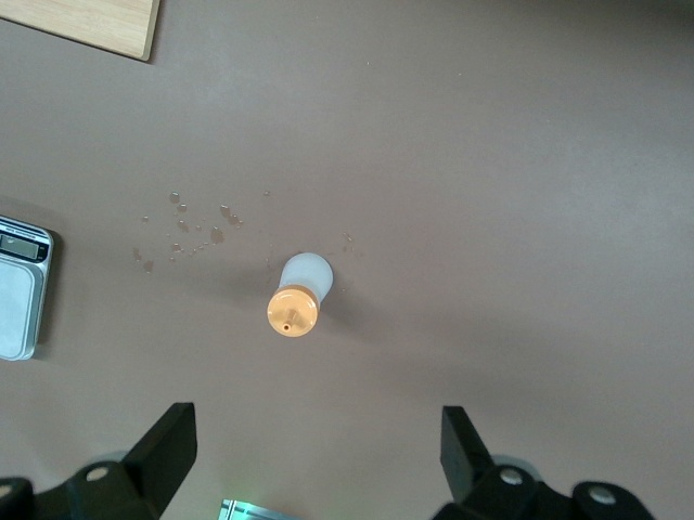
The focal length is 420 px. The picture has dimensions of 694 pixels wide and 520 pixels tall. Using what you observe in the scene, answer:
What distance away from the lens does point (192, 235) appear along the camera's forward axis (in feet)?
1.94

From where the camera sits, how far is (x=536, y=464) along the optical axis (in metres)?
0.64

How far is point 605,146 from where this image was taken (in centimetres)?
55.0

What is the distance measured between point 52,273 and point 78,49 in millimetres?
315

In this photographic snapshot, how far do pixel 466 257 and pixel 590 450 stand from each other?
0.36 m

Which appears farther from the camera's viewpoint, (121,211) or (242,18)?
(121,211)

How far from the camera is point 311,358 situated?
622 mm

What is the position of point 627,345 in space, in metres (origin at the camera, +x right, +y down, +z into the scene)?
(0.401, 0.120, 0.601)

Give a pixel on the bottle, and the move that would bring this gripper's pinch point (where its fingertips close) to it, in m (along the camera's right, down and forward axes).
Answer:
(294,297), offset (-0.047, -0.023, 0.273)

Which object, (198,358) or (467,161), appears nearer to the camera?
(467,161)

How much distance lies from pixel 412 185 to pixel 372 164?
6.2 cm

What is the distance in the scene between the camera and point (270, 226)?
0.59 meters

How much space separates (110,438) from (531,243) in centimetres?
70.7

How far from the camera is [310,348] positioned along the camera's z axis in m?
0.62

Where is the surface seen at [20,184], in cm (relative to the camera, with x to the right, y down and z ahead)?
(-46.5, -10.9, 58.6)

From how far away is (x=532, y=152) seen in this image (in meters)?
0.56

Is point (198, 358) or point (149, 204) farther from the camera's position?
point (198, 358)

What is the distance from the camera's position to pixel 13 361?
25.16 inches
